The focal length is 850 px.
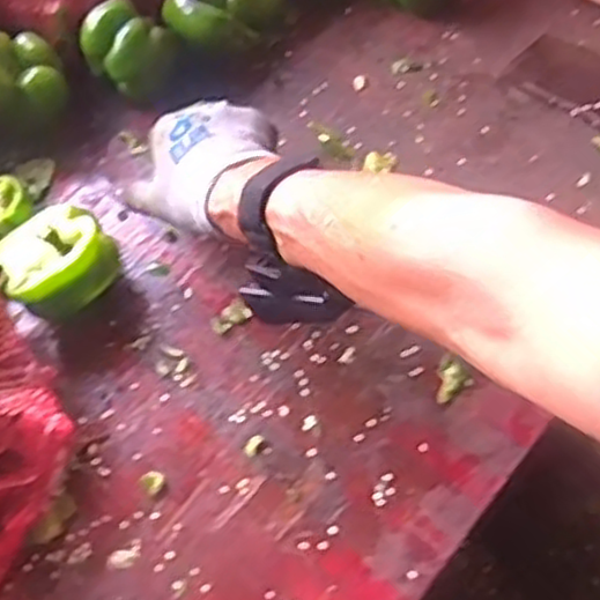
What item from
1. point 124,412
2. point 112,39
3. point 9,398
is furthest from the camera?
point 112,39

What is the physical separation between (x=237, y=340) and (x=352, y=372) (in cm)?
8.8

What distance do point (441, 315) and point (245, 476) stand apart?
0.229 metres

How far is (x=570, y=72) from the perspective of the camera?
2.356 feet

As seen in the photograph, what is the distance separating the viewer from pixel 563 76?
72.0cm

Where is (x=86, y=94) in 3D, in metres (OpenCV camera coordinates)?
(-0.189, -0.182, 0.752)

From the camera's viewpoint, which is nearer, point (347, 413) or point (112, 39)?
point (347, 413)

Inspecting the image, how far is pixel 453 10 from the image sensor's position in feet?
2.488

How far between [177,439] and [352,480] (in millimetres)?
121

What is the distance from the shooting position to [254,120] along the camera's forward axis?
0.574 metres

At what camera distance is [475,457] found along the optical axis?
546 mm

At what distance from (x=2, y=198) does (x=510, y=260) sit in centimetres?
44.2

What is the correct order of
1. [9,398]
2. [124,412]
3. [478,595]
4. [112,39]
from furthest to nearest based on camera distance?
[478,595], [112,39], [124,412], [9,398]

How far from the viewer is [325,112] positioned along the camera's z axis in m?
0.728

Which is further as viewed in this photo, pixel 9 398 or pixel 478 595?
pixel 478 595

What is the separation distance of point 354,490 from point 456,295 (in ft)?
0.722

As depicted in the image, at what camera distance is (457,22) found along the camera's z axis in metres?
0.765

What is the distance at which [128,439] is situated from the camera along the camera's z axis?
0.576 meters

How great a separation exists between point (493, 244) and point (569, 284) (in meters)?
0.038

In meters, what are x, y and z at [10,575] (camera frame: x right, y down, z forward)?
(-0.179, 0.171, 0.529)

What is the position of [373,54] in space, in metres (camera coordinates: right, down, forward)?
(0.067, -0.221, 0.762)

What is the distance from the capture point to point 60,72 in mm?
733
